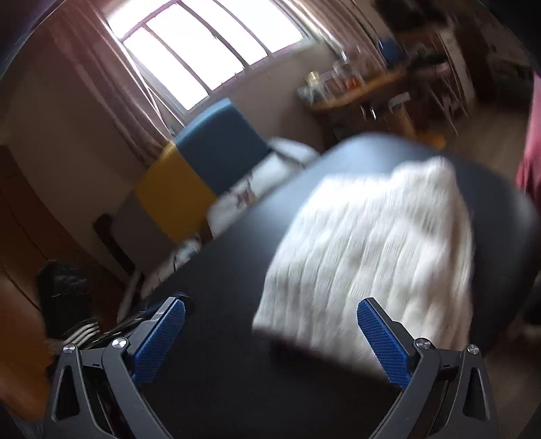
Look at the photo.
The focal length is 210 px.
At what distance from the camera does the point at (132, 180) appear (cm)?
112.9
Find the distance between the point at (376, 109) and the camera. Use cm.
85.5
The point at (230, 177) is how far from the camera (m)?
1.041
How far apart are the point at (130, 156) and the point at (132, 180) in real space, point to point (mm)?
165
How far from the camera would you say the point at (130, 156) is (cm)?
105.0
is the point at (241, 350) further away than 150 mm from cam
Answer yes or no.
yes
